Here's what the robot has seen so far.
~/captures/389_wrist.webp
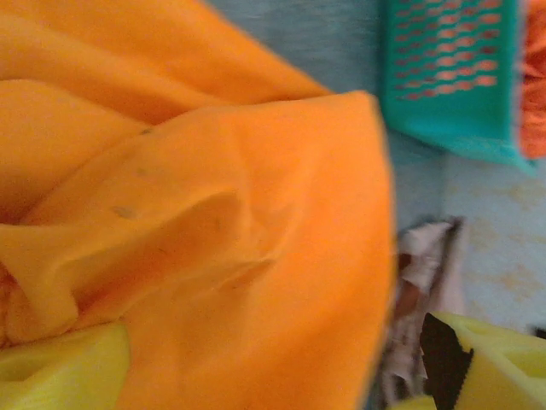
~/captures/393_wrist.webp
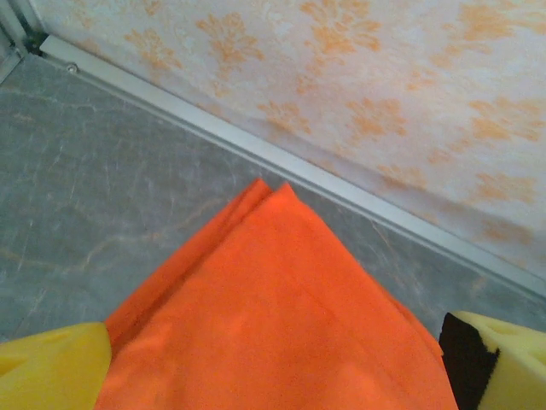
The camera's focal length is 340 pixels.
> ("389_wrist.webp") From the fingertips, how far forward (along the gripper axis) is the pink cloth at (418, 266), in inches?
approx. 8.2 inches
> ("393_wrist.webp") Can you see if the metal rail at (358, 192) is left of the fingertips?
no
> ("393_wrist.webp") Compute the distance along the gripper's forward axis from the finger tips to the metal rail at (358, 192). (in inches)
approx. 11.5 inches
